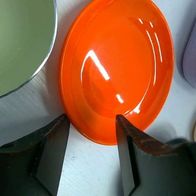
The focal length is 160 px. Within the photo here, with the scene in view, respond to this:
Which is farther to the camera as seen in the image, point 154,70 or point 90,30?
point 154,70

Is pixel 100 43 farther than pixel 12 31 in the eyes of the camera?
Yes

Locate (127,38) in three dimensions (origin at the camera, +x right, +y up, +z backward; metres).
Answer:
(0.031, 0.063, -0.170)

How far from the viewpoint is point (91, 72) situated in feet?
0.51

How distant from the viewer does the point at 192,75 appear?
0.738 feet

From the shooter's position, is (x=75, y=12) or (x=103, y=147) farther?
(x=103, y=147)

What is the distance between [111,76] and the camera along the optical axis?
17.0 cm

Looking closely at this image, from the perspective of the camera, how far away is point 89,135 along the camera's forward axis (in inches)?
6.07

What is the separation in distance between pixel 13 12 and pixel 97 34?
2.78 inches

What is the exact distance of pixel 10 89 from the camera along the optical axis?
0.290 feet

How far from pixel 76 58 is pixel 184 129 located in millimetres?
256

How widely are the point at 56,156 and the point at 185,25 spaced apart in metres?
0.24

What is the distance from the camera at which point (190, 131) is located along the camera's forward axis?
0.32 m

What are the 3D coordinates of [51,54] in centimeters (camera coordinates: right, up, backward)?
(-3.9, 3.6, -13.2)

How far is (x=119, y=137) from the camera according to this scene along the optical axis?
0.12 meters

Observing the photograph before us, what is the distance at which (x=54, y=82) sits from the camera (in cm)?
13.9

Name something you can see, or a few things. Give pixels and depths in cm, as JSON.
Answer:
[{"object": "orange plate", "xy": [117, 70], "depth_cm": 17.2}]

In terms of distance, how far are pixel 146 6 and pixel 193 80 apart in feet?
0.44
